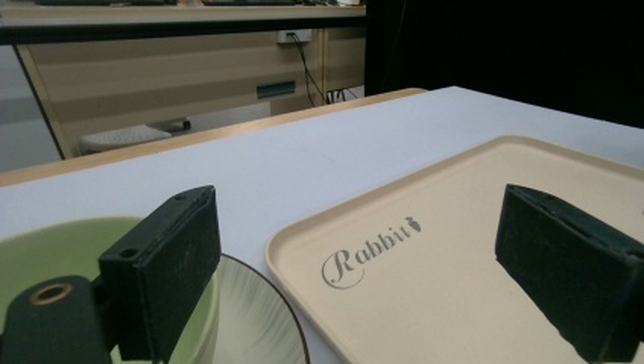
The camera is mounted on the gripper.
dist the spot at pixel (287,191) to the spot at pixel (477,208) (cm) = 17.5
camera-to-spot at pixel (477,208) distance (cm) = 29.5
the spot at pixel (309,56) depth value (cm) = 156.9
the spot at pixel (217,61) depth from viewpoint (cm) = 133.6
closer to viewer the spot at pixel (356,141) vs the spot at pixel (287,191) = spot at pixel (287,191)
